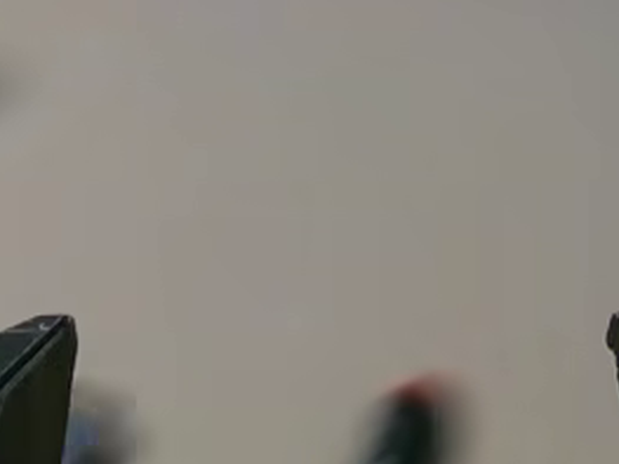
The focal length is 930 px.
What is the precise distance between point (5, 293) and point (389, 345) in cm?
10.6

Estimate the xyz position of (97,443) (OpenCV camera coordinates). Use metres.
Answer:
(-0.050, 0.050, 0.214)

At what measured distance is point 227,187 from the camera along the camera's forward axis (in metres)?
0.302

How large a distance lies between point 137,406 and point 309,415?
42mm

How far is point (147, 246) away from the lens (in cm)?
27.4

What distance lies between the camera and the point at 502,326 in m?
0.263

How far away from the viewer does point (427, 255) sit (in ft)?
0.938

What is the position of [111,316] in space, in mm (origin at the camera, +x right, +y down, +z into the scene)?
(-54, 23, 249)

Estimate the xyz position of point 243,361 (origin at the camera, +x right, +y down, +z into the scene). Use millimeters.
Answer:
(-17, 34, 241)

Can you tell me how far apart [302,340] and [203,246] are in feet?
0.155

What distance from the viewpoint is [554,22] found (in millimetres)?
434

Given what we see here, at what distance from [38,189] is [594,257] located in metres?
0.176

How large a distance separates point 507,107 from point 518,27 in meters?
0.077

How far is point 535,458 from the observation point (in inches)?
8.89

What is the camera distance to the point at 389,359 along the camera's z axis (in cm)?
24.7

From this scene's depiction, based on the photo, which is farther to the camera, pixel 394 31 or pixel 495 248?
pixel 394 31

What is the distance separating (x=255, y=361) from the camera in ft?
0.793

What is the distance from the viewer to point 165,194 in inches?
11.64

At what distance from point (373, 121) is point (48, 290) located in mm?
144
